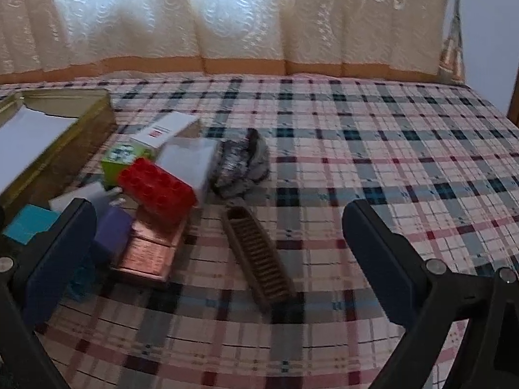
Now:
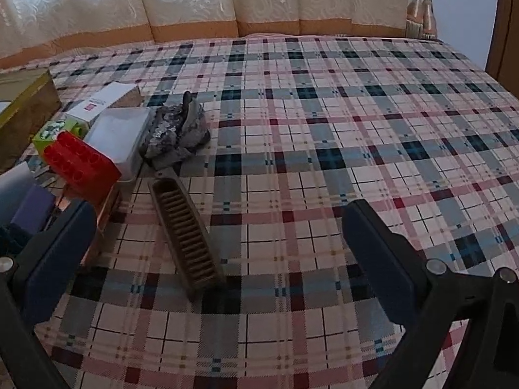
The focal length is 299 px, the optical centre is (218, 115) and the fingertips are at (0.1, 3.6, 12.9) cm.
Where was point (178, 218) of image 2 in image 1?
[250, 242]
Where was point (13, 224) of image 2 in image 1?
[95, 241]
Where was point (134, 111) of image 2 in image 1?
[200, 142]
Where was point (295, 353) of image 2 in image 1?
[349, 355]
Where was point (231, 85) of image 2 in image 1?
[284, 123]
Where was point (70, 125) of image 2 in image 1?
[139, 150]
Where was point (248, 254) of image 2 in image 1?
[310, 274]
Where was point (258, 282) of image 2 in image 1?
[318, 297]
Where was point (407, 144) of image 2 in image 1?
[438, 185]
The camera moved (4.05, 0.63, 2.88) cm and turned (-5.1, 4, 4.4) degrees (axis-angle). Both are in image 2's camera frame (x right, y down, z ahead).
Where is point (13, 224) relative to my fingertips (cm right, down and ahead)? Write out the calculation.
In image 1: (95, 241)
Lens distortion: too large to triangulate
Depth by eye ≈ 14.6 cm
Right of the camera ≈ -12.8 cm
Down from the camera ≈ 6.9 cm
Offset = (right, down, depth) − fingertips = (-12.8, 6.9, 14.6) − (0.1, 3.6, 12.9) = (-12.9, 3.3, 1.7) cm
Would closing now pinch that exact spot? no
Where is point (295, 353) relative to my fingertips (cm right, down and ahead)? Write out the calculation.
In image 1: (349, 355)
Lens distortion: too large to triangulate
Depth by eye ≈ 11.0 cm
Right of the camera ≈ 3.8 cm
Down from the camera ≈ 11.9 cm
Offset = (right, down, depth) − fingertips = (3.8, 11.9, 11.0) − (0.1, 3.6, 12.9) = (3.7, 8.3, -1.9) cm
Would closing now pinch that exact spot? no
